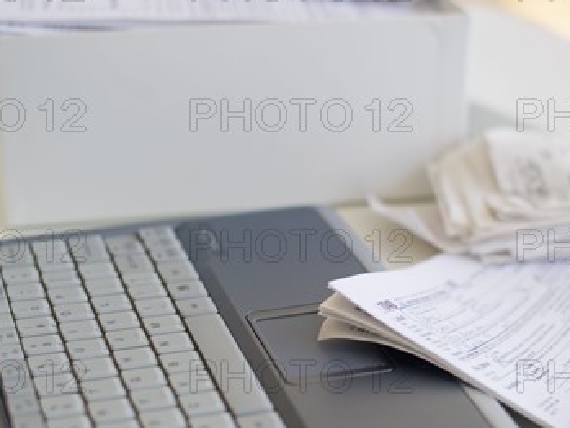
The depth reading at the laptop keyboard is 859 mm.
